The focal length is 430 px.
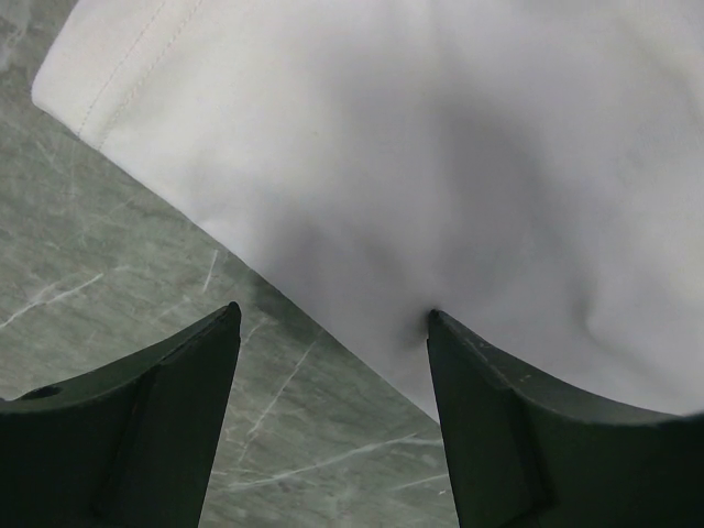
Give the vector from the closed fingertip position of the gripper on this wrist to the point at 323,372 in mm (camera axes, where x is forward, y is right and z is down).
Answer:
(26, -5, 25)

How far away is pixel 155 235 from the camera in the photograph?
155mm

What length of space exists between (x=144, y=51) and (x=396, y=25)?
69mm

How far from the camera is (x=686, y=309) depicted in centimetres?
13.4

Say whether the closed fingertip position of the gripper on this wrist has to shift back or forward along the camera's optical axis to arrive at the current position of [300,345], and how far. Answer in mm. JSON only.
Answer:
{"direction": "forward", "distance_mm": 21}

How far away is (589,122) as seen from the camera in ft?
0.37

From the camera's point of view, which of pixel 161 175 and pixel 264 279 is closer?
pixel 161 175

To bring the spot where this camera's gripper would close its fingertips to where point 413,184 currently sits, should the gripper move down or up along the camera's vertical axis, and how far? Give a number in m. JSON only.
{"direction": "up", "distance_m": 0.042}

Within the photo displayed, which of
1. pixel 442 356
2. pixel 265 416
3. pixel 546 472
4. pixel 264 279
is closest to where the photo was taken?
pixel 546 472

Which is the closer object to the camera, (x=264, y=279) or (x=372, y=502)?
(x=264, y=279)

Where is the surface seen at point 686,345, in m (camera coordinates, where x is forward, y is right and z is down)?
(0.139, 0.110, 0.026)

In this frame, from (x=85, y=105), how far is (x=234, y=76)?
44 mm

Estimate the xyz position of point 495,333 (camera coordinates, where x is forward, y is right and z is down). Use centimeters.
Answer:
(14.9, 5.0, 2.3)

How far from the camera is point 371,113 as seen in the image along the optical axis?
0.12 metres

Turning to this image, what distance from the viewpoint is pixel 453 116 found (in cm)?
11.8

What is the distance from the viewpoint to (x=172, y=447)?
0.10 metres

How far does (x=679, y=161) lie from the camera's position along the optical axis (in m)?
0.11

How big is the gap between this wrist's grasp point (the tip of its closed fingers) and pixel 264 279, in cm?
3.0

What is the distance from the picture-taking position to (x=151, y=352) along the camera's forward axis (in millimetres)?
101

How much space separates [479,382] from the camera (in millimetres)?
91

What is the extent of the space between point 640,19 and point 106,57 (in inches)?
5.40

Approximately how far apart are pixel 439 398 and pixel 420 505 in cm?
10.8

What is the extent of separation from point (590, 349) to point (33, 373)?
0.24 metres

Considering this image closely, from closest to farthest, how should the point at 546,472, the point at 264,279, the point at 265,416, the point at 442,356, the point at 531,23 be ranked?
1. the point at 546,472
2. the point at 531,23
3. the point at 442,356
4. the point at 264,279
5. the point at 265,416

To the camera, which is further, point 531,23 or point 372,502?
point 372,502

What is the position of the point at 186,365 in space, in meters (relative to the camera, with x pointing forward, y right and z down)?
(0.102, -0.039, 0.024)

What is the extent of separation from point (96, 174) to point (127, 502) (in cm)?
11.1
